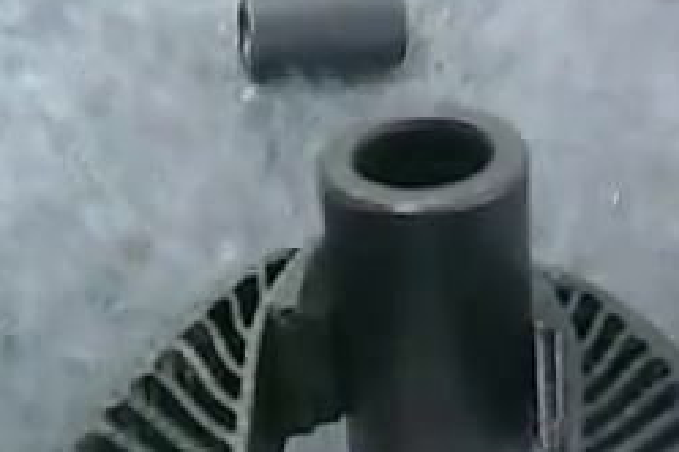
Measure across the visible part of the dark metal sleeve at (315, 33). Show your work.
Physical size ≈ 3.6 cm
Endpoints: (238, 36), (407, 30)
Size in pixels = √((407 − 238)² + (36 − 30)²) = 169 px
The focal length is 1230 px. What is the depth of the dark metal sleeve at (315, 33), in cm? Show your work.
Depth = focal length × physical size ÷ size in pixels = 1230 × 3.6 ÷ 169 = 26.2 cm
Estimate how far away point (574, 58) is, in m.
0.291
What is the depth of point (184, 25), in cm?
26.9
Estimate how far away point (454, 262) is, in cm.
11.1
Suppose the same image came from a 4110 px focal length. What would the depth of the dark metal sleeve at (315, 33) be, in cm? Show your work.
Depth = focal length × physical size ÷ size in pixels = 4110 × 3.6 ÷ 169 = 87.6 cm
